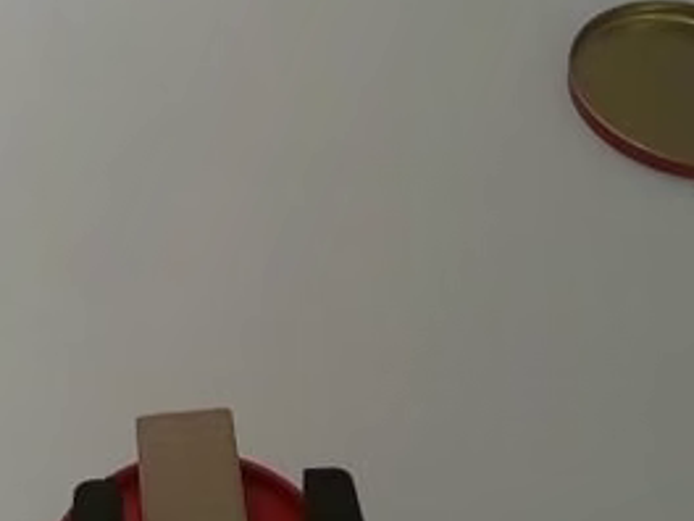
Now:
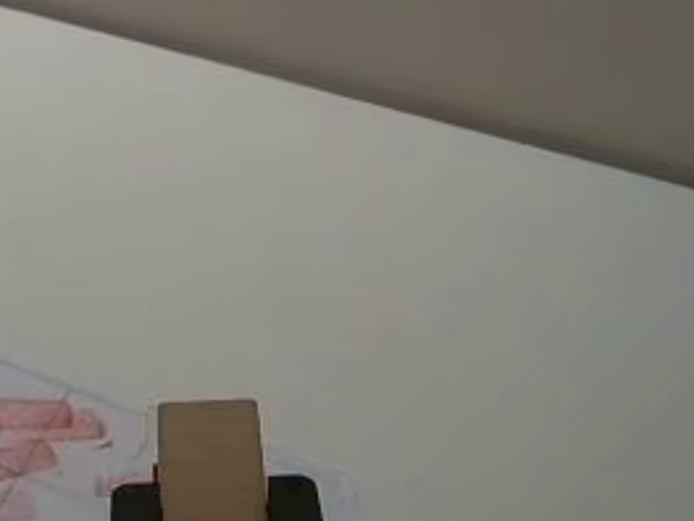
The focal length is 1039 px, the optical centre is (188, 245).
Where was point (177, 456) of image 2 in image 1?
moved
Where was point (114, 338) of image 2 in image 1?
out of view
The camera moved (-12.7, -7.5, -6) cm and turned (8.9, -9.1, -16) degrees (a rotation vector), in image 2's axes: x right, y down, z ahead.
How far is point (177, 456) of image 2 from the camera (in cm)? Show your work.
Match in image 1: it moved, so can't triangulate
Depth ≈ 16.9 cm
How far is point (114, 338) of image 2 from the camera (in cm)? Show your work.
Match in image 1: out of view, so can't triangulate
Depth ≈ 38.1 cm
